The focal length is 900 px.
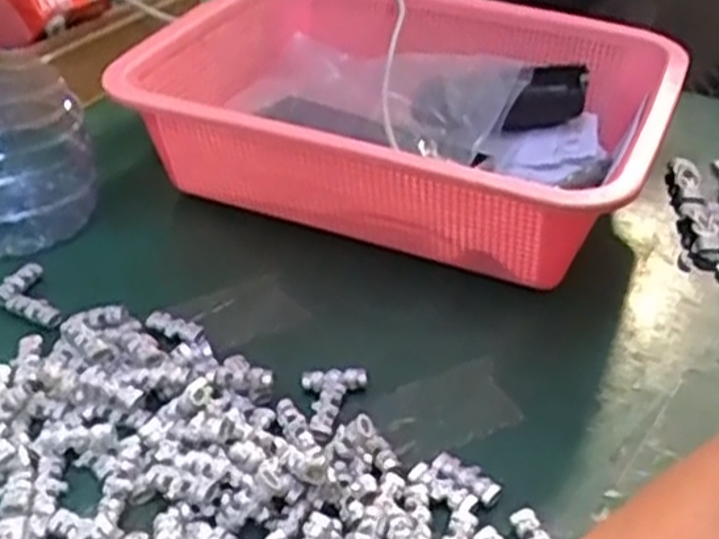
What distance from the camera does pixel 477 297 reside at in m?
0.477

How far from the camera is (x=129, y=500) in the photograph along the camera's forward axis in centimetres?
36.2

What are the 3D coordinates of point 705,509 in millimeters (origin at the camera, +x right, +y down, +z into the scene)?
(105, 73, 275)

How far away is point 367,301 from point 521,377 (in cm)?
9.2

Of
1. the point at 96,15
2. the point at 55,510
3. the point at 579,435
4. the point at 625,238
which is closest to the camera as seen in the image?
the point at 55,510

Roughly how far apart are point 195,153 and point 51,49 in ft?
0.522

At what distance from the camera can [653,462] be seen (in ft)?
1.279

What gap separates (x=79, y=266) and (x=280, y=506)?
0.674 ft

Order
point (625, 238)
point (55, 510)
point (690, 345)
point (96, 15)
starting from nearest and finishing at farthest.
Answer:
point (55, 510) < point (690, 345) < point (625, 238) < point (96, 15)

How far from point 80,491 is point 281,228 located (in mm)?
198

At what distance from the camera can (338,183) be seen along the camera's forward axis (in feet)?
1.529

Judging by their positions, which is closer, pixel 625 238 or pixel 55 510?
pixel 55 510

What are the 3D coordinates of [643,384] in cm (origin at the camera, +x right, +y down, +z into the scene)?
(13.4, 5.4, 42.5)

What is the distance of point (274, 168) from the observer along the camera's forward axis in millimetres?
481

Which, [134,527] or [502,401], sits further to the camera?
[502,401]

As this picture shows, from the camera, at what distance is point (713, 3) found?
0.655 meters

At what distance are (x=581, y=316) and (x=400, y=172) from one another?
126 mm

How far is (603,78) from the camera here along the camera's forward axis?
55.3cm

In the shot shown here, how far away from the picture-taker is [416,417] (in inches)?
16.05

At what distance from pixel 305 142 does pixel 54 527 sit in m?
0.213

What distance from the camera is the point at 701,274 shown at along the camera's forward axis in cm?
49.2

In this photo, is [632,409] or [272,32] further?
[272,32]

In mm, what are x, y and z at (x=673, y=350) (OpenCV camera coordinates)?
(156, 40, 445)
